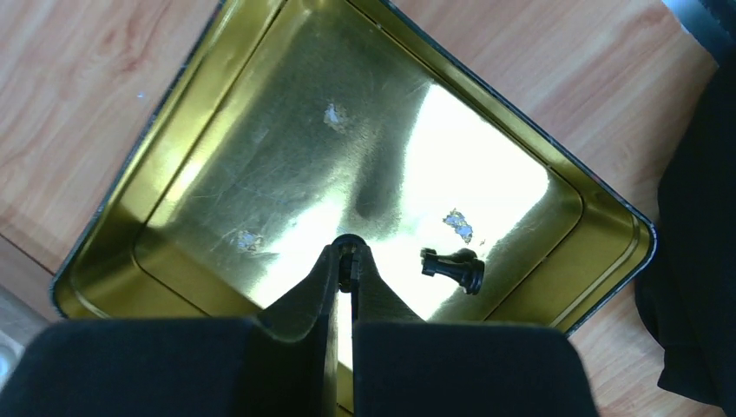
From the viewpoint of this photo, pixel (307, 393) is 57 mm away.
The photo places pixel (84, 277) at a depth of 158 mm.
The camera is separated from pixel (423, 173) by 178 mm.
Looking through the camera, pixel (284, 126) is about 177 mm away.
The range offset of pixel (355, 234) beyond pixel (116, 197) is 40 mm.
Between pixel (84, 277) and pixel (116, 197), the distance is 42 mm.
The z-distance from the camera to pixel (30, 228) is 201 mm.
